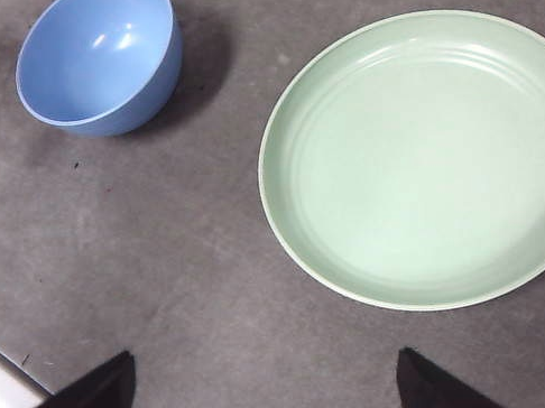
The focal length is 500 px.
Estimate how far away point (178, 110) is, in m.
0.404
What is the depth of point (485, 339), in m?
0.286
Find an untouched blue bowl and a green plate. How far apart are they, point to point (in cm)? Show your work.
Untouched blue bowl: at (101, 56), depth ≈ 43.1 cm
Green plate: at (432, 156), depth ≈ 32.7 cm
Difference across the image ≈ 26.7 cm
Depth difference = 43.1 − 32.7 = 10.4 cm
Total distance = √(difference across the image² + depth difference²) = √(26.7² + 10.4²) = 28.7 cm
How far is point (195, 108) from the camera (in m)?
0.400
